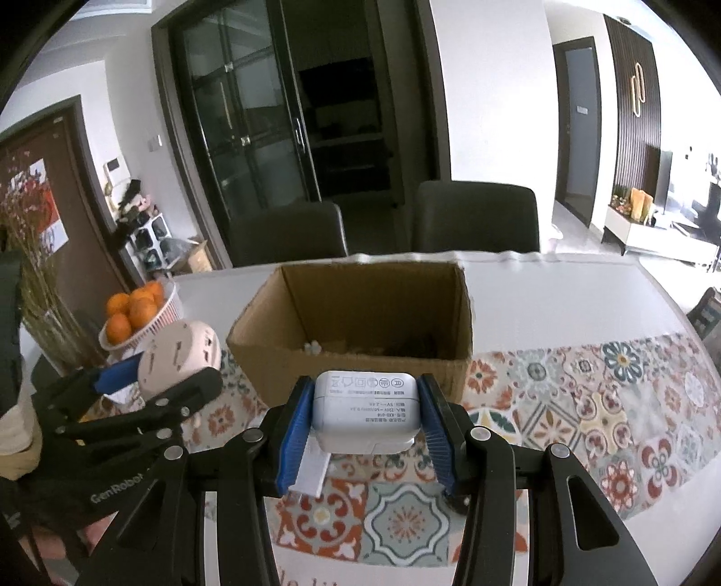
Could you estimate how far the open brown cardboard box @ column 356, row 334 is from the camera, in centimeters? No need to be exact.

41 centimeters

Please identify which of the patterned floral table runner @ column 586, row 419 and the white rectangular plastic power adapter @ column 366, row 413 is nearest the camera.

The white rectangular plastic power adapter

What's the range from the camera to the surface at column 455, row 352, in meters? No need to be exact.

0.31 meters

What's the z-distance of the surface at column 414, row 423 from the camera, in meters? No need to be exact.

0.10 meters

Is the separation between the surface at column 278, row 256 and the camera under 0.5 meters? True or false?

False

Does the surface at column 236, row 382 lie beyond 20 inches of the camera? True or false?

False

